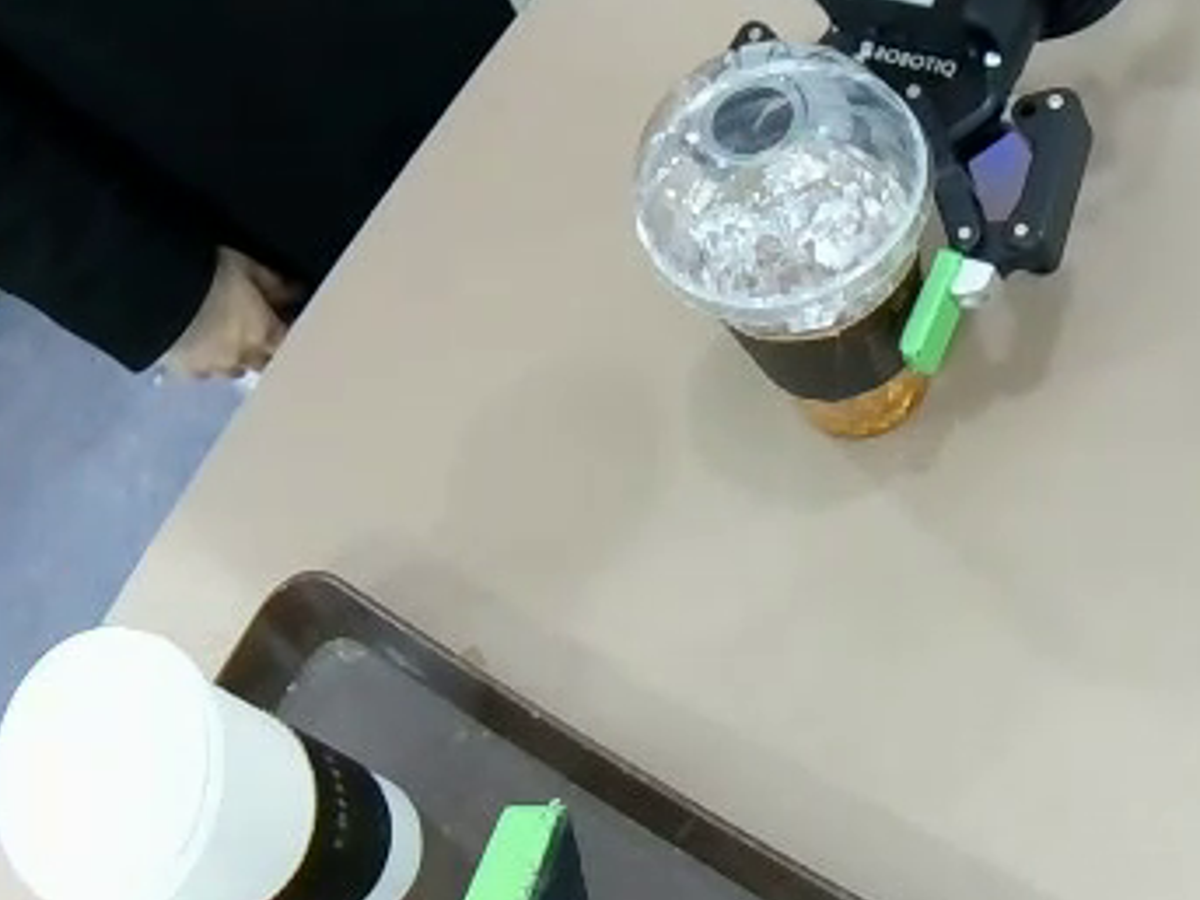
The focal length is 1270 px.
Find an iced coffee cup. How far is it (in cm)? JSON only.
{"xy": [785, 162], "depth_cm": 36.4}
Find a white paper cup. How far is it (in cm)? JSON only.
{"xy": [148, 789], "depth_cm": 32.8}
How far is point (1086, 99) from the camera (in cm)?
53.9
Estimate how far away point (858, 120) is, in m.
0.370
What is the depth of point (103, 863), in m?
0.321
